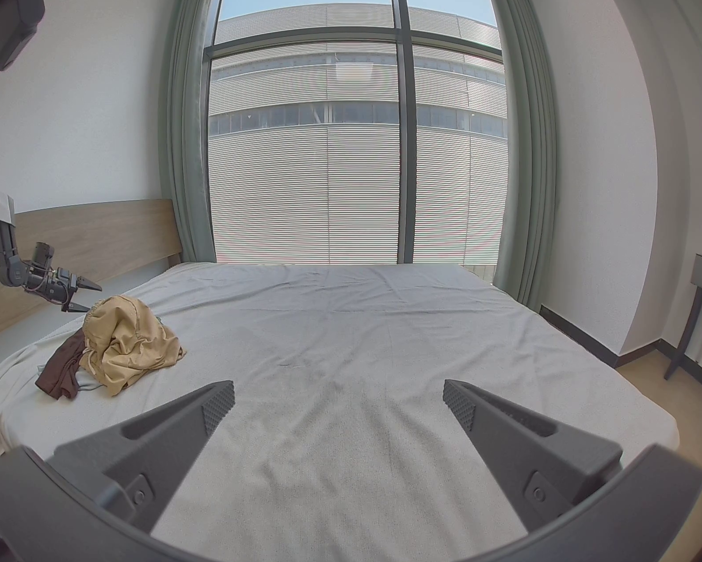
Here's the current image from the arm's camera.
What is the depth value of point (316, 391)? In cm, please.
Around 47 cm.
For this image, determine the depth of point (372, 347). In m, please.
Around 0.63 m.
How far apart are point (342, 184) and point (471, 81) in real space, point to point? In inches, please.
Around 48 in.
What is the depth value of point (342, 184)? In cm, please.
Around 146 cm.
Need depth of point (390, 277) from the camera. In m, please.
Around 1.22 m.
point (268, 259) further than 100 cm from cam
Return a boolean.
True
